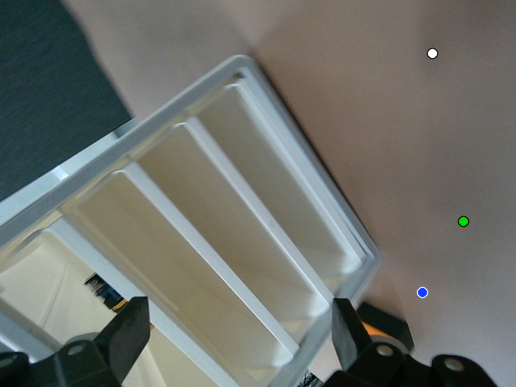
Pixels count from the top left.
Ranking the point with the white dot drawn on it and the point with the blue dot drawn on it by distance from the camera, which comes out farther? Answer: The point with the blue dot drawn on it is more distant.
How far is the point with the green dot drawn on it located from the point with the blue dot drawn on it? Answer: My estimate is 14.4 cm.
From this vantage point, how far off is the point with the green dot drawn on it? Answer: It's roughly 26.1 cm from the lens.
